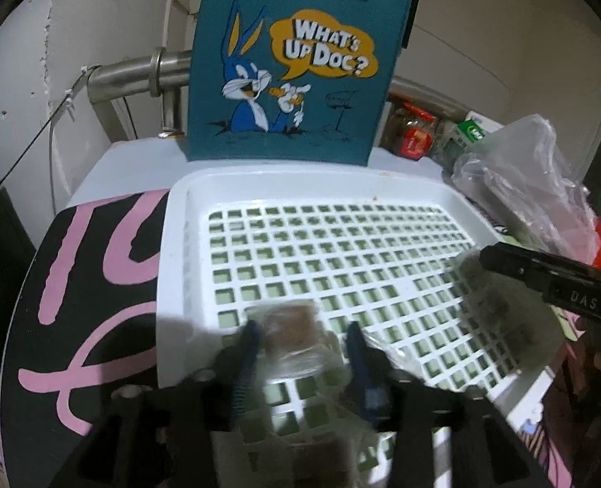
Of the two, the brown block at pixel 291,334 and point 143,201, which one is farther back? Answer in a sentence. Comparing how far the brown block at pixel 291,334 and point 143,201 are from the camera, the farther is point 143,201.
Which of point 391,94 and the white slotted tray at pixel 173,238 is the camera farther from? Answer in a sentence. Of the pair point 391,94 and the white slotted tray at pixel 173,238, the one farther out is point 391,94.
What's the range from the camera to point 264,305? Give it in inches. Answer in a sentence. From the viewpoint of this photo, point 264,305 is 5.6 inches away.
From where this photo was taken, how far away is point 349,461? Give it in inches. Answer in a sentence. The distance from the camera to point 349,461 comes out to 3.0 inches.
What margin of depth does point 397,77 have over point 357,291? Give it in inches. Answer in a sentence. Relative to the camera, point 397,77 is deeper than point 357,291 by 9.0 inches.
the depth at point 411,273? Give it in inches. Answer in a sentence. In camera coordinates, point 411,273 has a depth of 7.4 inches.
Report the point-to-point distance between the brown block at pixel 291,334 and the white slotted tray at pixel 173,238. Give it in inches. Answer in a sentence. From the brown block at pixel 291,334 to the white slotted tray at pixel 173,238 it is 3.5 inches.
